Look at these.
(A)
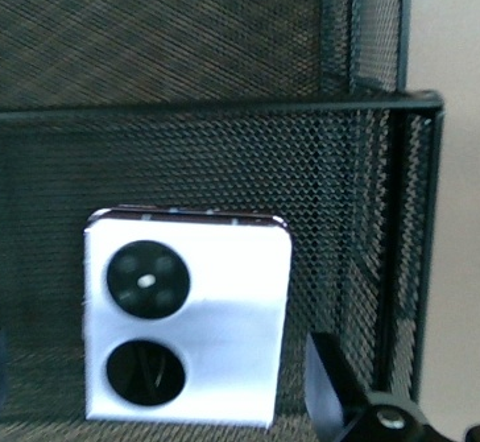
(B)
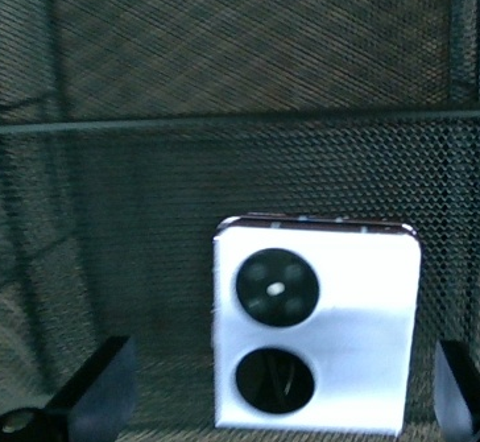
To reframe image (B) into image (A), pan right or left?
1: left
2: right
2
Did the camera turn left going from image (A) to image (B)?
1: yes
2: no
1
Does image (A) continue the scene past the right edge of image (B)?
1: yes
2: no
1
